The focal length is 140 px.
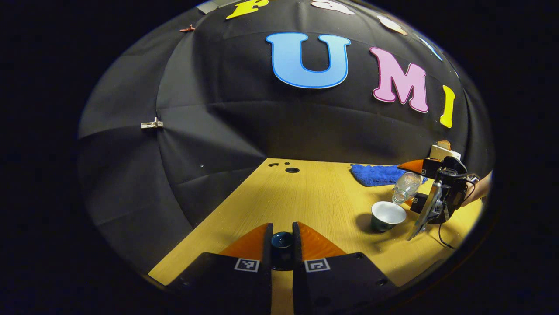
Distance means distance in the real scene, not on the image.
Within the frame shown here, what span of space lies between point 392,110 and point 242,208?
0.69m

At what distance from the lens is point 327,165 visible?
2.025 ft

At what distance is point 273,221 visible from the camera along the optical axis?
26.6cm

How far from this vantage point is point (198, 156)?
56.4cm

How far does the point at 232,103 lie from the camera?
53.6cm

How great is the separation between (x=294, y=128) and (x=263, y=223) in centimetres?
43.6

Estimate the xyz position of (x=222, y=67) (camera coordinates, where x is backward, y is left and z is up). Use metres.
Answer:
(-0.447, 0.253, 0.464)

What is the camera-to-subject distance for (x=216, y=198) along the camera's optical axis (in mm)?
647

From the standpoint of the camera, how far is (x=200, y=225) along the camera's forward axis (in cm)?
22.9

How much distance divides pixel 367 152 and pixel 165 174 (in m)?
0.91

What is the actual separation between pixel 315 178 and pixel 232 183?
42.0cm

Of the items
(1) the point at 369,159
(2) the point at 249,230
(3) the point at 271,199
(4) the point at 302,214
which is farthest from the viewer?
(1) the point at 369,159

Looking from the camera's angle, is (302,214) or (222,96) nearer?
(302,214)

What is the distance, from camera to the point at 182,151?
1.672 feet

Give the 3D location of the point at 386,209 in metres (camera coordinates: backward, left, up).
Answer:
(-0.224, -0.235, -0.123)

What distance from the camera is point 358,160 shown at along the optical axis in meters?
0.58

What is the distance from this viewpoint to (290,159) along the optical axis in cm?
65.4

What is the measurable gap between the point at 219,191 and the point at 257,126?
0.41 meters

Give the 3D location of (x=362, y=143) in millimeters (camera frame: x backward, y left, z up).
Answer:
(-536, -366, 84)

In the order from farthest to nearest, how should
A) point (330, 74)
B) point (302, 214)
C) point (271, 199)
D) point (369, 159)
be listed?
point (369, 159)
point (330, 74)
point (271, 199)
point (302, 214)

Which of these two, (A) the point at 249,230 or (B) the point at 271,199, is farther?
(B) the point at 271,199

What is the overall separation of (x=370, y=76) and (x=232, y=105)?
1.983 feet

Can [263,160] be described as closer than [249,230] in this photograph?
No
